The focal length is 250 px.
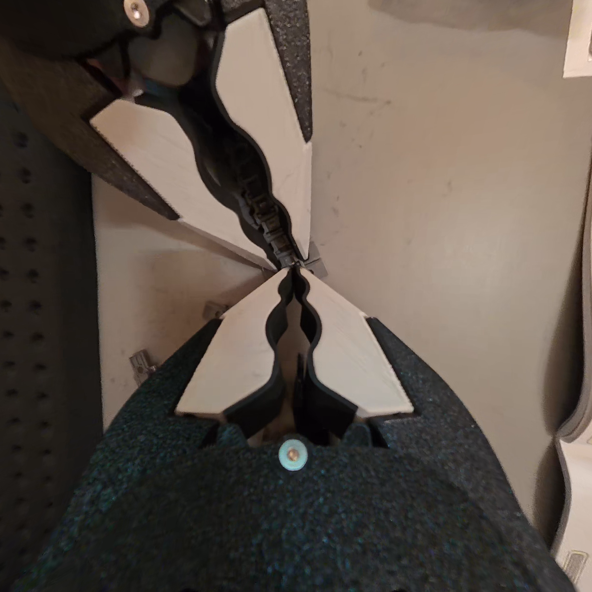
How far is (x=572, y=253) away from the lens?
0.14 m

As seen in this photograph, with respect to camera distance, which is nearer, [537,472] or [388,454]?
[388,454]

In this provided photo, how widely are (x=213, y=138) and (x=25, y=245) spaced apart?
5.62 inches

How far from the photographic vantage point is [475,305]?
0.487ft

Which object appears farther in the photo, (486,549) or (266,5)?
(266,5)

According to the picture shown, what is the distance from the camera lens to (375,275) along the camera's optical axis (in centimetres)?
15.5

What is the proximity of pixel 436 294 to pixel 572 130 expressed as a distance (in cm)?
10.8

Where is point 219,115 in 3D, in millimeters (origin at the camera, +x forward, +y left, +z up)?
(139, 43, 101)

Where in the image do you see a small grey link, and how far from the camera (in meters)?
(315, 259), 0.156 meters

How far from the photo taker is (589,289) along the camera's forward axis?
13.3 centimetres

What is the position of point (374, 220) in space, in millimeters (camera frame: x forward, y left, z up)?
(152, -48, 46)

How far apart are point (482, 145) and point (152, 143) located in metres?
0.17

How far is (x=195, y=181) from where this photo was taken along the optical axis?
101 millimetres

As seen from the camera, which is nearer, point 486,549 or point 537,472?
point 486,549

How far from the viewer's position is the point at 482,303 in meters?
0.15

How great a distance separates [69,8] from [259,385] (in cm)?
10.9

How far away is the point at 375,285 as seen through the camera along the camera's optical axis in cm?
15.6

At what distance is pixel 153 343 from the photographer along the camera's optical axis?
7.17 inches
